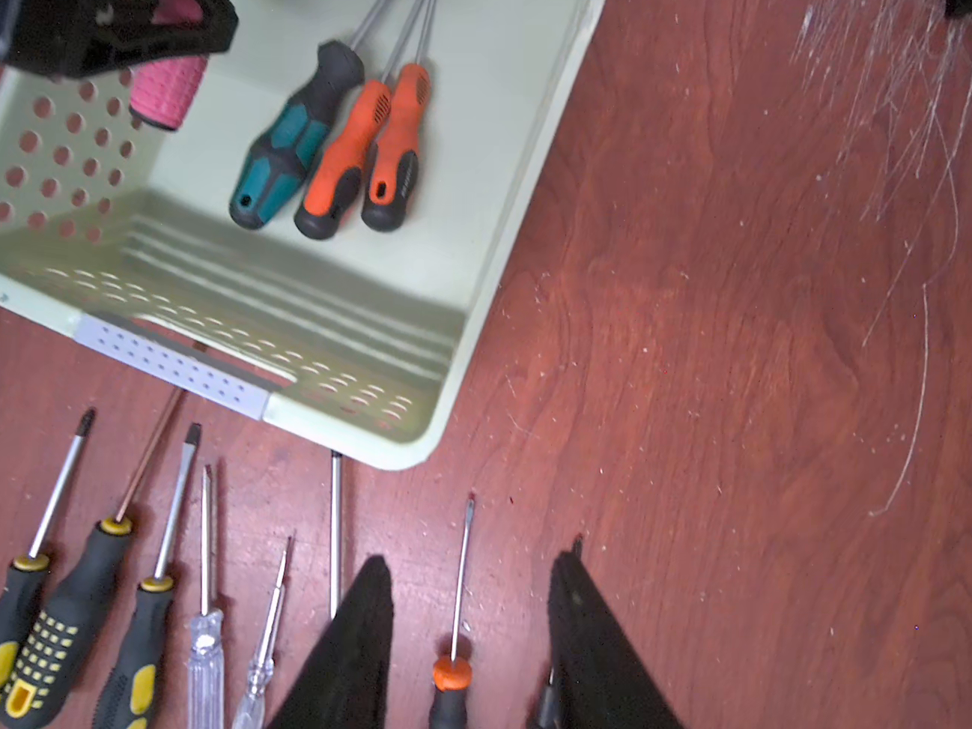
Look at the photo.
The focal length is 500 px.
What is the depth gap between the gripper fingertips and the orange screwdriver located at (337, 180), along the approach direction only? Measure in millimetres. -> 189 millimetres
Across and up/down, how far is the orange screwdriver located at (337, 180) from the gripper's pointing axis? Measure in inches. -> 2.9 inches to the left, 1.0 inches up
